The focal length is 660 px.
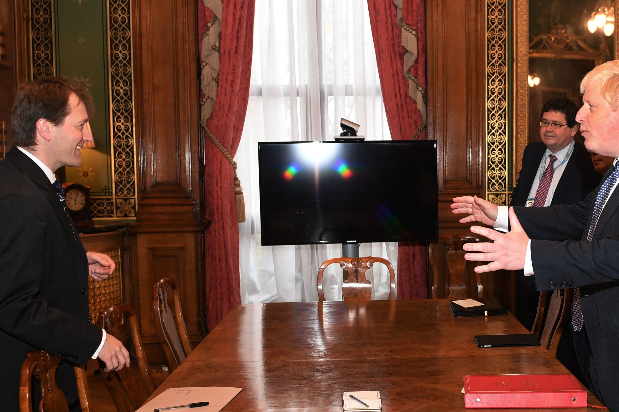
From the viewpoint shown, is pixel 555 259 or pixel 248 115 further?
pixel 248 115

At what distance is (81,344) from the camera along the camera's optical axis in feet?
6.26

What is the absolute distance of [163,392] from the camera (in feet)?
6.28

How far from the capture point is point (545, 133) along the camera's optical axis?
3772 millimetres

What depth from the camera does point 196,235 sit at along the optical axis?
4922 mm

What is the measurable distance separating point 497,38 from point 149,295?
10.7 feet

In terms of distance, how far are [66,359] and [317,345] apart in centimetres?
89

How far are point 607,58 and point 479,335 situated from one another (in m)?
3.65

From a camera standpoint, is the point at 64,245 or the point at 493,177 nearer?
the point at 64,245

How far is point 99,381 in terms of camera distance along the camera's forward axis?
4.50m

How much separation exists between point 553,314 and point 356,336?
82 centimetres

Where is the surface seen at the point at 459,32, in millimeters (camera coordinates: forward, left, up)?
(4945, -1129, 1306)

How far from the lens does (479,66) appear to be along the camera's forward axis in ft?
16.3

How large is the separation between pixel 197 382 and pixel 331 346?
1.86 ft

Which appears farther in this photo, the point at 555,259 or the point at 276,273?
the point at 276,273

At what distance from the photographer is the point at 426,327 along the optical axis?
8.70ft

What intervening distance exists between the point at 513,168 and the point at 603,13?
1468 mm

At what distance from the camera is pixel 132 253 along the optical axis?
4.92 m

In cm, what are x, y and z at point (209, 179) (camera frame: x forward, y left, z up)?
(505, 76, 20)

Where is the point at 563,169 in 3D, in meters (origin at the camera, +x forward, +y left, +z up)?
(3.80, -1.48, 0.22)

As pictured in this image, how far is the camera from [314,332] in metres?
2.61
